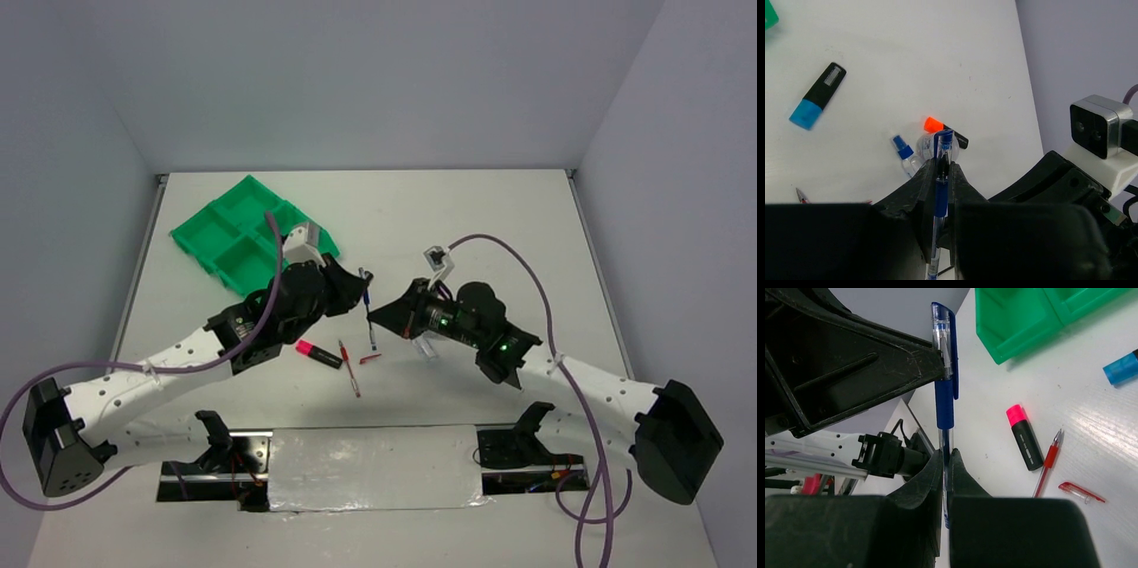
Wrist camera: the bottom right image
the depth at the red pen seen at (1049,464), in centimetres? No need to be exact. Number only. 30
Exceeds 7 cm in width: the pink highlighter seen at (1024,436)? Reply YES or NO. NO.
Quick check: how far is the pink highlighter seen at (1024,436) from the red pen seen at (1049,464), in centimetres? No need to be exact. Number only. 5
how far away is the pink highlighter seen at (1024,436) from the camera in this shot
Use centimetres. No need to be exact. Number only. 33
